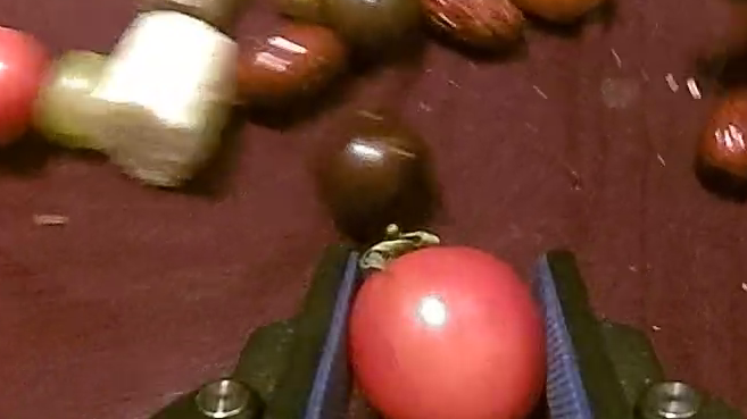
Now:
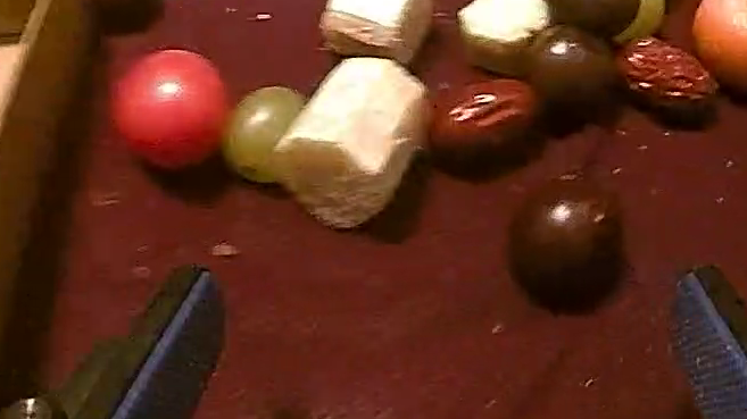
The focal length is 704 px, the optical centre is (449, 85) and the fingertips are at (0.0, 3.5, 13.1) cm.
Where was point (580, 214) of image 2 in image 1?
[388, 155]
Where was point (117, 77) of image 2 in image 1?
out of view
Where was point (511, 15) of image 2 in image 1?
out of view
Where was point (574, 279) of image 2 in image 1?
[385, 217]
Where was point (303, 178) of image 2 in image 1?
[117, 141]
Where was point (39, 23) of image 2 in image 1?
out of view
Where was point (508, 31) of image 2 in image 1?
out of view
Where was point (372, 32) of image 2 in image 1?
out of view
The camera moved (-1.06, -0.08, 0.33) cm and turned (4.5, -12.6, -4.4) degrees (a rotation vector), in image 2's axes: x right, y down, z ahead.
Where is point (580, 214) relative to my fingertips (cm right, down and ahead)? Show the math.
Match in image 1: (388, 155)
Lens distortion: too large to triangulate
Estimated depth ≈ 14.6 cm
Right of the camera = (x - centre x) × depth / focal length = (580 - 449) × 14.6 / 704 = 2.7 cm
Down from the camera = (y - centre y) × depth / focal length = (214 - 85) × 14.6 / 704 = 2.7 cm
From the fingertips = (right, down, depth) - fingertips = (2.7, 2.7, 14.6) - (0.0, 3.5, 13.1) = (2.7, -0.8, 1.5) cm
If I closed now, would that point be between the fingertips? no
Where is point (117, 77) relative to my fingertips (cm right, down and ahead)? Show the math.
Match in image 1: out of view, so can't triangulate
Estimated depth ≈ 20.5 cm
Right of the camera ≈ -10.5 cm
Down from the camera ≈ -0.2 cm
From the fingertips = (right, down, depth) - fingertips = (-10.5, -0.2, 20.5) - (0.0, 3.5, 13.1) = (-10.5, -3.7, 7.4) cm
If I closed now, would that point be between the fingertips? no
